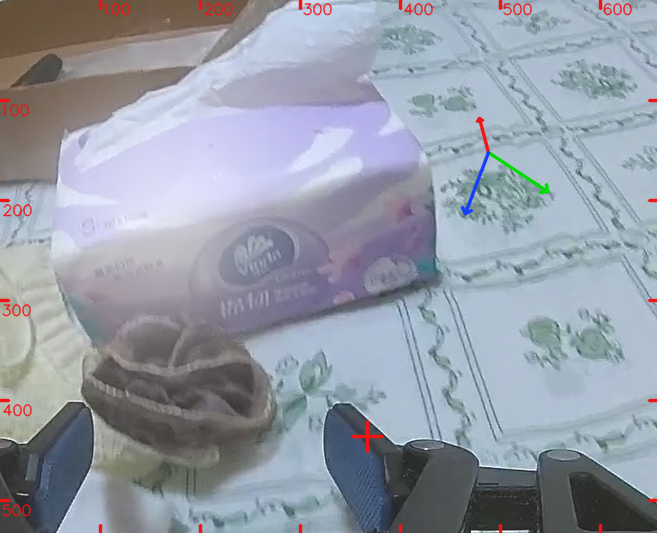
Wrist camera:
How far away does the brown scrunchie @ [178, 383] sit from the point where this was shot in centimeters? 18.1cm
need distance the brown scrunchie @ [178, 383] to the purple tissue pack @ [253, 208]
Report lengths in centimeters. 6.3cm
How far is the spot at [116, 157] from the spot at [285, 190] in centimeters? 6.8cm
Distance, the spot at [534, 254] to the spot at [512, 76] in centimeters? 15.3cm
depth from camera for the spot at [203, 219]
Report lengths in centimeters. 20.3cm
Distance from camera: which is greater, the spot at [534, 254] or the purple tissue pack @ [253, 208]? The spot at [534, 254]
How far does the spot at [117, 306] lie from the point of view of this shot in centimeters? 21.3cm
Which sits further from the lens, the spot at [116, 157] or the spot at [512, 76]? The spot at [512, 76]
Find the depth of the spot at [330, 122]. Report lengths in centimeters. 22.2cm
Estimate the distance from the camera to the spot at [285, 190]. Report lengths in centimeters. 20.6cm
